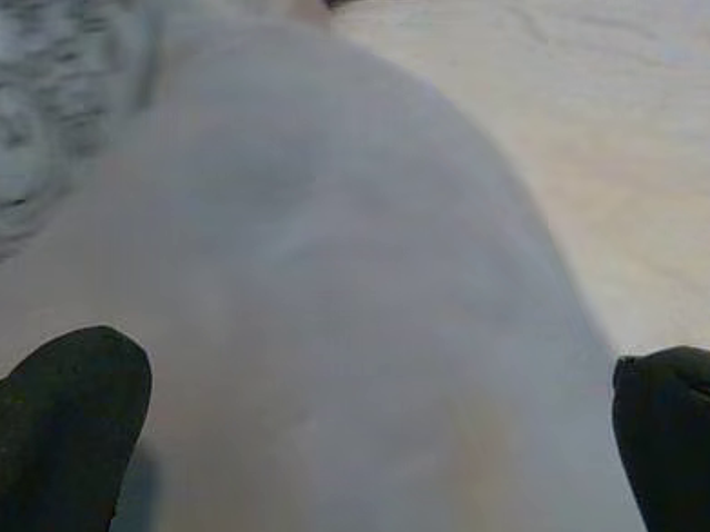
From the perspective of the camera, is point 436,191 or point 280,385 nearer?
point 280,385

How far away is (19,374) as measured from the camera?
3.23 inches

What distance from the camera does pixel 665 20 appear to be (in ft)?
3.040

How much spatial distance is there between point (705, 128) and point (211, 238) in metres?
0.620

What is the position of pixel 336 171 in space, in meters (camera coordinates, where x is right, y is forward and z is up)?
(-0.006, 0.241, 0.030)

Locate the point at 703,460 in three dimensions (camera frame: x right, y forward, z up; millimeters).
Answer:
(38, 81, -21)

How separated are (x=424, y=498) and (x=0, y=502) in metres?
0.103

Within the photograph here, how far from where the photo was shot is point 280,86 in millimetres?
287

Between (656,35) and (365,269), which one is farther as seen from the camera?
(656,35)

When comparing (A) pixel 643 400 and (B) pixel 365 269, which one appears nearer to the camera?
(A) pixel 643 400

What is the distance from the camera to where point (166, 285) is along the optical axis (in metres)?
0.169

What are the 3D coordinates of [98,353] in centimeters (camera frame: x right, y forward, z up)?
(-3.2, 9.2, -1.1)

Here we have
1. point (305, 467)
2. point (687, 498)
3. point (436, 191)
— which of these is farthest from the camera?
point (436, 191)

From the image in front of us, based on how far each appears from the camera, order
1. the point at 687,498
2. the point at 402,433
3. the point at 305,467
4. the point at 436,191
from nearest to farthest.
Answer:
the point at 687,498
the point at 305,467
the point at 402,433
the point at 436,191

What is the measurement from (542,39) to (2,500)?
0.933 meters

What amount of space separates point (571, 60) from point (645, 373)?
2.698ft

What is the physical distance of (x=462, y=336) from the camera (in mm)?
201

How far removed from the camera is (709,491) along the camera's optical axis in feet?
0.262

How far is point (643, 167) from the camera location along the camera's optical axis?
0.630 metres

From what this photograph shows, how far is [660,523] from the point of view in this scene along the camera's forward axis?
89 mm

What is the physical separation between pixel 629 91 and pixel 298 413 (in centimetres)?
71.7

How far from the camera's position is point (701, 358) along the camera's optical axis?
0.293 ft

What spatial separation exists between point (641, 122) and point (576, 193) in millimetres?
159
